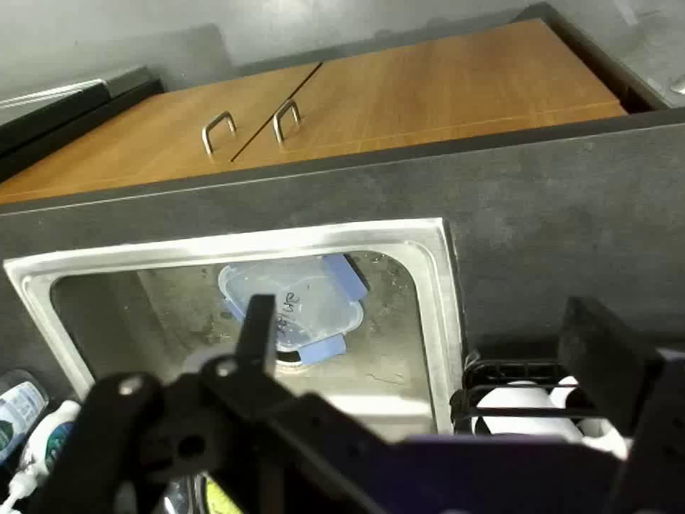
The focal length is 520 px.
Point (399, 292) appears at a camera distance of 76.9 centimetres.
The depth of point (603, 275) is 54.5 centimetres.
In terms of distance to the camera, between point (363, 120) and the sink @ (441, 320) the larger belongs to point (363, 120).
From the lens, point (223, 57) is about 137.4 centimetres away.
Of the two, point (591, 131) and point (638, 462), the farther is point (591, 131).
Along the camera's viewing axis, point (163, 188) is 60.9 centimetres out.
The segment joining point (223, 57) and the sink @ (441, 320) has a length of 106.7 centimetres.
